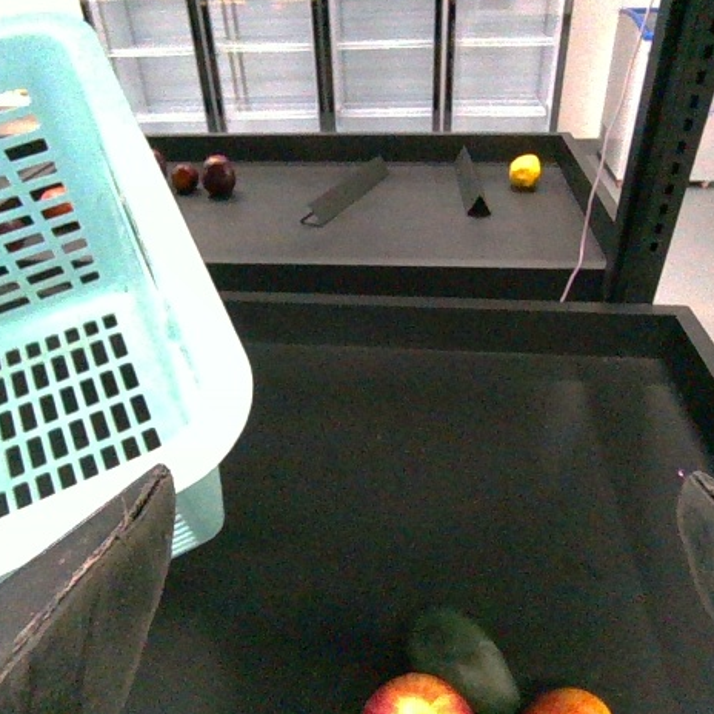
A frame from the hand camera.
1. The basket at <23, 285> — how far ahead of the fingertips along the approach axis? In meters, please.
0.31 m.
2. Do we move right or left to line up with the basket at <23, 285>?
Left.
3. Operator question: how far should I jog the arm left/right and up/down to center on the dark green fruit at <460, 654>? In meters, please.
Right: 0.05 m, down: 0.35 m.
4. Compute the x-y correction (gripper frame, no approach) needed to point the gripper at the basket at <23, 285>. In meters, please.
Left: 0.25 m, down: 0.10 m.
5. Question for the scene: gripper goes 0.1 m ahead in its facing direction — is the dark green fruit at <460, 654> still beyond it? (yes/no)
Yes.
